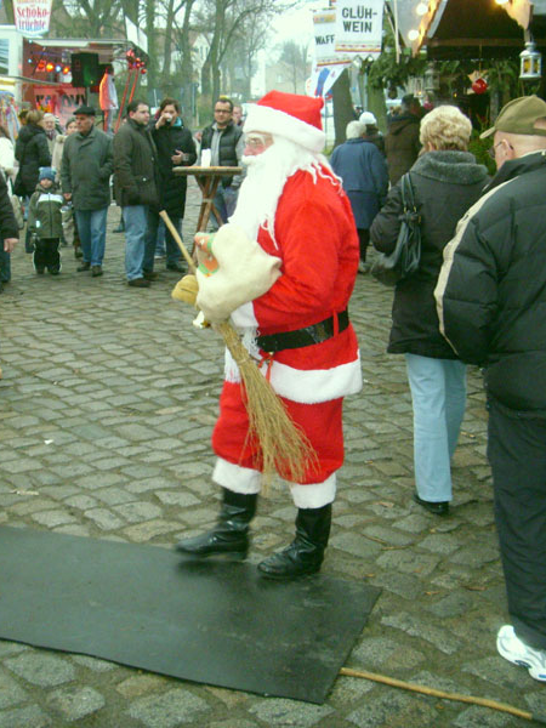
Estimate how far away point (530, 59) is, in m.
6.555
